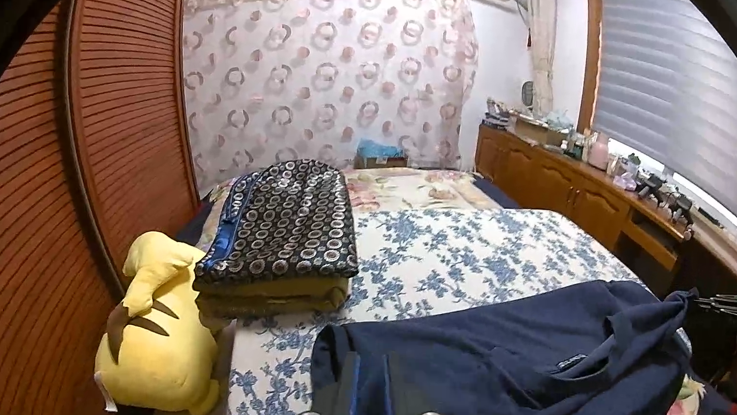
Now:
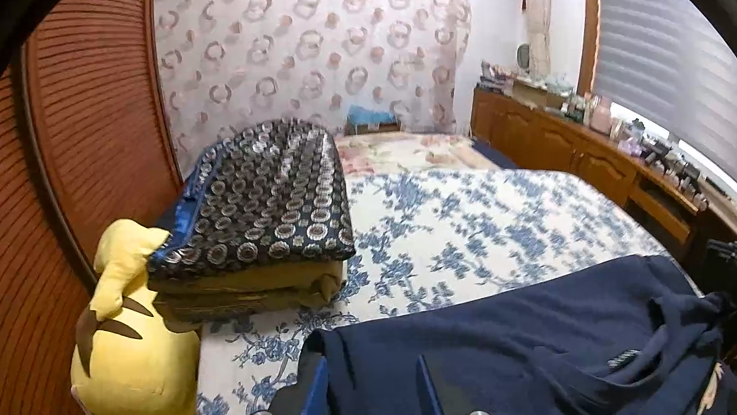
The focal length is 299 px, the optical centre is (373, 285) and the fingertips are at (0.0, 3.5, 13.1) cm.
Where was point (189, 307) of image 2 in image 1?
[227, 306]
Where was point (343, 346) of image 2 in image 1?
[348, 336]
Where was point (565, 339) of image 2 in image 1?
[522, 345]
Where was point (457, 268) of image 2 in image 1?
[438, 289]
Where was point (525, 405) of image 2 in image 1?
[482, 390]
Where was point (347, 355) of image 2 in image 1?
[351, 342]
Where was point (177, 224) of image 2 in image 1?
[219, 241]
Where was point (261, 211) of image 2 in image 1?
[288, 237]
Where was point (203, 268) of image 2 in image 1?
[244, 276]
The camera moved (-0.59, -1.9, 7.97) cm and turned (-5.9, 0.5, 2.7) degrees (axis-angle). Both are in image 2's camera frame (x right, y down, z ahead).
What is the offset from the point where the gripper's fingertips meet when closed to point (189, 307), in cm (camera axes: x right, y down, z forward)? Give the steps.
In image 1: (227, 306)
Lens distortion: too large to triangulate
Depth ≈ 21.6 cm
Right of the camera ≈ -15.4 cm
Down from the camera ≈ 1.9 cm
Offset = (right, down, depth) - fingertips = (-15.4, 1.9, 21.6) - (0.0, 3.5, 13.1) = (-15.4, -1.6, 8.5) cm
Between the fingers? no
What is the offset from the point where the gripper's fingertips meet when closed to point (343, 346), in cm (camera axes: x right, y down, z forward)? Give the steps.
In image 1: (348, 336)
Lens distortion: small
With the camera's turn undone = (348, 336) rotated by (5.9, -0.5, -2.7) degrees = (347, 306)
Parallax in y = 306 - 346 = -40 px
Pixels from centre = 306 - 285 = 21 px
Depth = (focal length · move down - pixels from centre · move ahead) / parallax = (299 · (-1.9) - 21 · 7.97) / (-40) = (-568.1 - 167.37) / (-40) = -735.47 / (-40) = 18.4 cm
Right of the camera = (x - centre x) · depth / focal length = (343 - 373) · 18.4 / 299 = -1.8 cm
Down from the camera = (y - centre y) · depth / focal length = (346 - 285) · 18.4 / 299 = 3.8 cm
Offset = (right, down, depth) - fingertips = (-1.8, 3.8, 18.4) - (0.0, 3.5, 13.1) = (-1.8, 0.3, 5.3) cm
Between the fingers? no
